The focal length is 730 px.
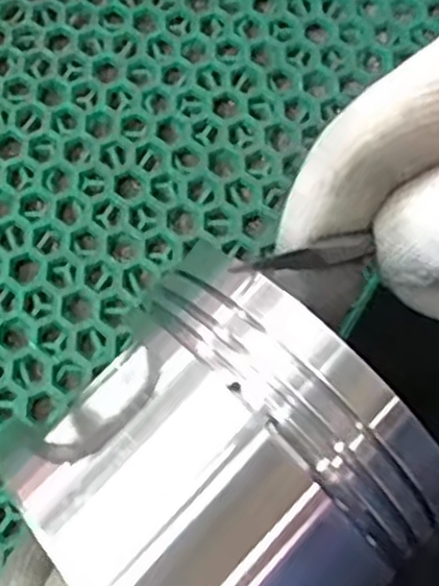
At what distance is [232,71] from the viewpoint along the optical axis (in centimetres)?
24.5

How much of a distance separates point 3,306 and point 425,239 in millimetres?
131

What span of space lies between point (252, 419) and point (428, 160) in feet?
0.227

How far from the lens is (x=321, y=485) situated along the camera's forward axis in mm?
140

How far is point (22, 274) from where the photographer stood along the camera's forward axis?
23.2 centimetres

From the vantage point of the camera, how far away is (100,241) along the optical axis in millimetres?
232

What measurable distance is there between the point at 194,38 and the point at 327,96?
0.051m

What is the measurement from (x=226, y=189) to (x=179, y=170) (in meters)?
0.017

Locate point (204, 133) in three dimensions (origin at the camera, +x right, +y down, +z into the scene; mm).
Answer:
(-5, -53, 241)

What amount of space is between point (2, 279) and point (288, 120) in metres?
0.107

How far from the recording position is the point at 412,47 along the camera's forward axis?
0.249m

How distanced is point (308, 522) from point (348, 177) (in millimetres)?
69

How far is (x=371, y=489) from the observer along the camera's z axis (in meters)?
0.144

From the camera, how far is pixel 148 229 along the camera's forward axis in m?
0.234

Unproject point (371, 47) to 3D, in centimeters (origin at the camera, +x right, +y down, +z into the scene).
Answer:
(5.3, -8.5, 25.0)

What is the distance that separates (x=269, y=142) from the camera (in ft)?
0.793

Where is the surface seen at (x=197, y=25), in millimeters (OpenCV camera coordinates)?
(-7, -95, 249)

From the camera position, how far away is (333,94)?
0.802 feet
